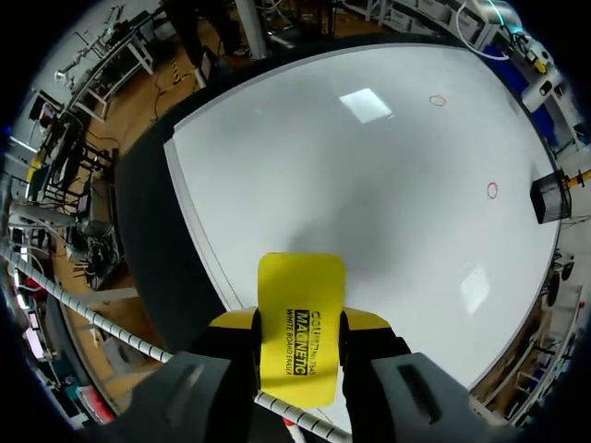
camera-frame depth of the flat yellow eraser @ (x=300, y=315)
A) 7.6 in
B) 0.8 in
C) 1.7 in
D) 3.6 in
D)
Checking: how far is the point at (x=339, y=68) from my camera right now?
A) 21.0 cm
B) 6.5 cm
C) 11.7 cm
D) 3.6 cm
A)
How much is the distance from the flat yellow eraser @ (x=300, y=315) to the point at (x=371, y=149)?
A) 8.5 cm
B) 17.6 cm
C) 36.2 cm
B)
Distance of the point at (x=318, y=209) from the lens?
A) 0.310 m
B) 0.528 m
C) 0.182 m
C)
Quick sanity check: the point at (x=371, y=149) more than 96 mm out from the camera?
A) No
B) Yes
B)
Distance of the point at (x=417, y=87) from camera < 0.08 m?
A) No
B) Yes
A)
